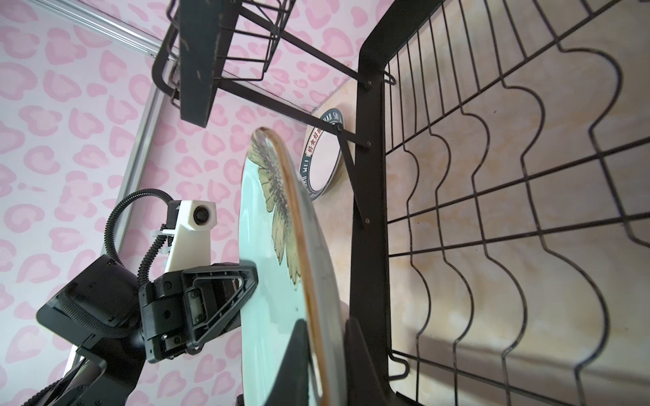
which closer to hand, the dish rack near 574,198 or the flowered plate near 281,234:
the flowered plate
